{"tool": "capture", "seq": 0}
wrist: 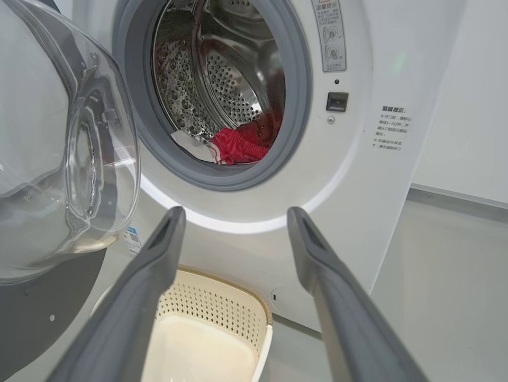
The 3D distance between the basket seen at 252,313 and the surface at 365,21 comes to 44.0 centimeters.
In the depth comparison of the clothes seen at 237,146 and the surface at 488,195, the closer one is the clothes seen at 237,146.
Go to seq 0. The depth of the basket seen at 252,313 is 46.3 centimeters.
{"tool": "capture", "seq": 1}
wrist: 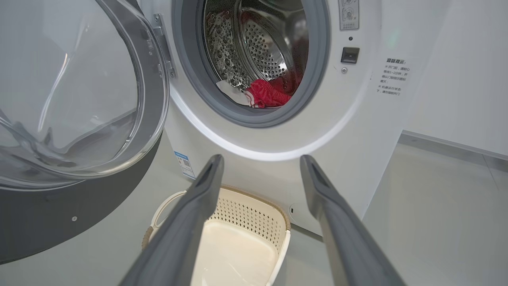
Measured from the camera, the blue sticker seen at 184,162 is 62.6 centimeters away.
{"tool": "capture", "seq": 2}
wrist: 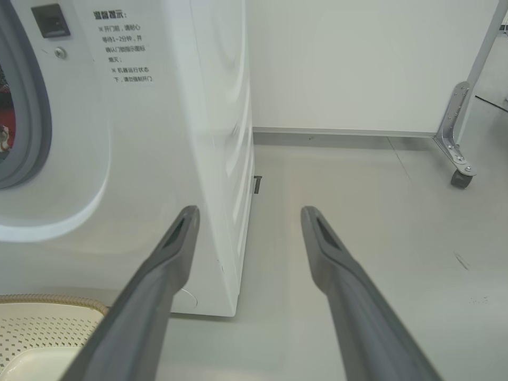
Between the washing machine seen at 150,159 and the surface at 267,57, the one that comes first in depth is the washing machine seen at 150,159.
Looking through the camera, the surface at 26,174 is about 26.9 centimeters away.
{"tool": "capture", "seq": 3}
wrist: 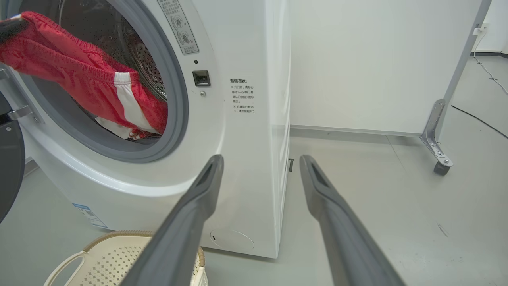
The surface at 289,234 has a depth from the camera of 55.3 centimeters.
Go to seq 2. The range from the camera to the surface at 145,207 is 27.1 centimeters.
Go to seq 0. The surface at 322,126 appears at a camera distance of 32.4 centimeters.
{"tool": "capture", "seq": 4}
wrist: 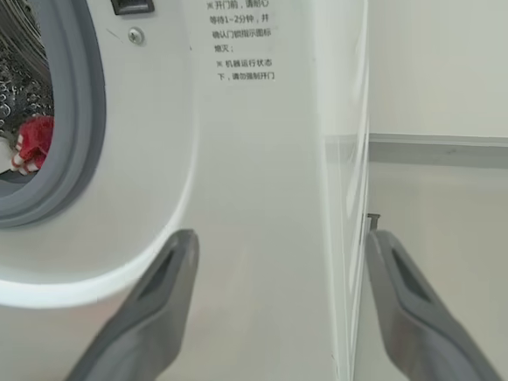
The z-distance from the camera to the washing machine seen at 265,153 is 23.6 centimeters.
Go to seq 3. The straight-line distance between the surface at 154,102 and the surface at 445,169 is 91.0 centimeters.
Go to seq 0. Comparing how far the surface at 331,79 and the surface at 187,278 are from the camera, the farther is the surface at 187,278.
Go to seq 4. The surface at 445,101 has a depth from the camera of 75.3 centimeters.
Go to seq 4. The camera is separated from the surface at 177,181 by 27.8 centimeters.
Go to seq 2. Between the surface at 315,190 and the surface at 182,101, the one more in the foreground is the surface at 182,101.
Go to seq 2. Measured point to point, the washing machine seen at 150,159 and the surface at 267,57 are 57.4 centimeters apart.
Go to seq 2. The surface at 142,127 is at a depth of 21.3 centimeters.
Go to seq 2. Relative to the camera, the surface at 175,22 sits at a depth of 17.7 centimeters.
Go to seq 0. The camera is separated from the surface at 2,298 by 18.8 centimeters.
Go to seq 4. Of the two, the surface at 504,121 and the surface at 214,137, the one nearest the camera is the surface at 214,137.
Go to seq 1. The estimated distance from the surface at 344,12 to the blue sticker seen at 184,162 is 54.5 centimeters.
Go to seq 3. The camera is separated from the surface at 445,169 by 66.2 centimeters.
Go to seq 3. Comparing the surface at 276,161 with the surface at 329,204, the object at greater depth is the surface at 276,161.
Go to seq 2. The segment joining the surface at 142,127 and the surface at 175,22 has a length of 8.0 centimeters.
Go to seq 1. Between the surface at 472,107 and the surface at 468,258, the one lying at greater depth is the surface at 472,107.
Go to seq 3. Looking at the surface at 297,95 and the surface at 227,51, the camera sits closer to the surface at 227,51.
